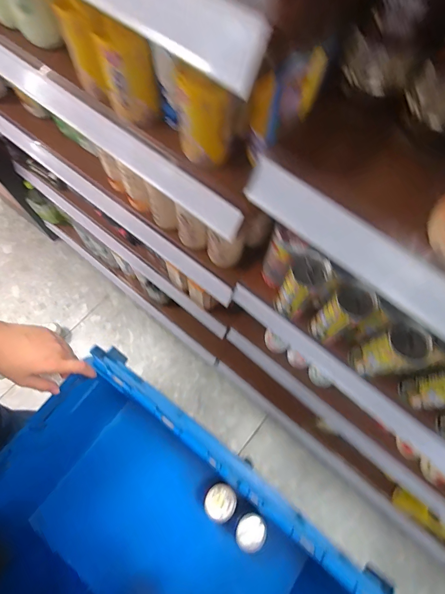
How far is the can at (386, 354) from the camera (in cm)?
45.9
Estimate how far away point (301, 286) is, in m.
0.462
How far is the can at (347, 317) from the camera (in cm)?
47.7
